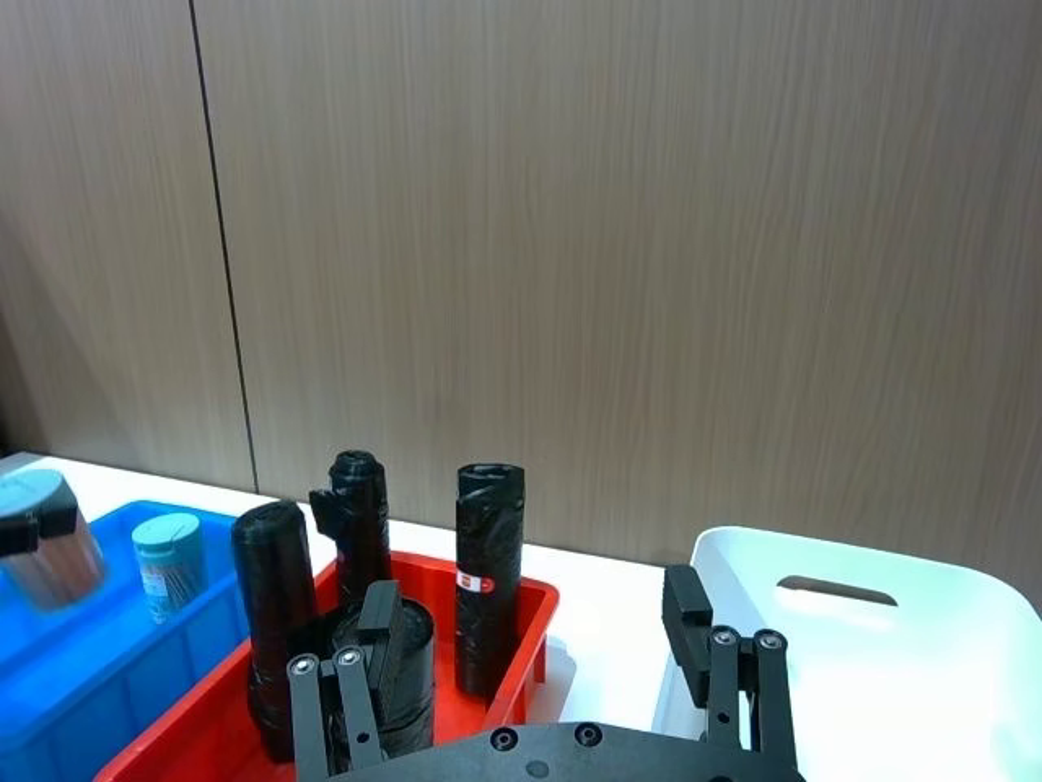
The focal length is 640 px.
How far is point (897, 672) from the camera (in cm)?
43.4
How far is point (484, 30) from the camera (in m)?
0.522
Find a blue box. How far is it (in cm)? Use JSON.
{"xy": [74, 650], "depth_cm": 49.2}
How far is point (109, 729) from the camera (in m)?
0.377
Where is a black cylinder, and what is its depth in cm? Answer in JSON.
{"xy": [490, 500], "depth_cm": 41.4}
